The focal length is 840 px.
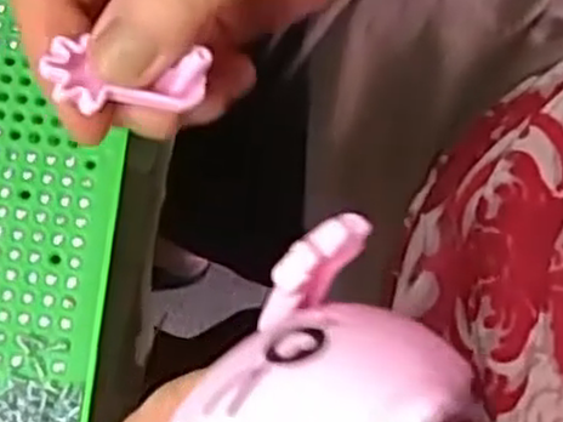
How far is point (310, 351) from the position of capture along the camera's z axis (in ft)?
0.44

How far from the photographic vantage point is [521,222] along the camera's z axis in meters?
0.33

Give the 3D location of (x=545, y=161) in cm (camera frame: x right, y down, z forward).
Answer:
(9.5, -1.9, 32.8)

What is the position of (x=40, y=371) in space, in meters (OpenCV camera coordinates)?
(-0.080, 0.053, 0.274)

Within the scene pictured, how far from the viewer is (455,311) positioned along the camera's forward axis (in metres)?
0.34

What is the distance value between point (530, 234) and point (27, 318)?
18.1 centimetres

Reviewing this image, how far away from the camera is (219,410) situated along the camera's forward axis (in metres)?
0.13

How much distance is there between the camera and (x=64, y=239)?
0.940 feet

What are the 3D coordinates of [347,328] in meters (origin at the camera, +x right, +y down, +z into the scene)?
(0.010, 0.018, 0.140)

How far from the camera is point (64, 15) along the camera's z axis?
7.90 inches

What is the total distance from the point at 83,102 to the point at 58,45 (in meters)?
0.02

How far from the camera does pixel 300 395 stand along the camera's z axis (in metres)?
0.13

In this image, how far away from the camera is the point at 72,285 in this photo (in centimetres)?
28.4

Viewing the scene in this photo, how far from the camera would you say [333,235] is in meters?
0.16
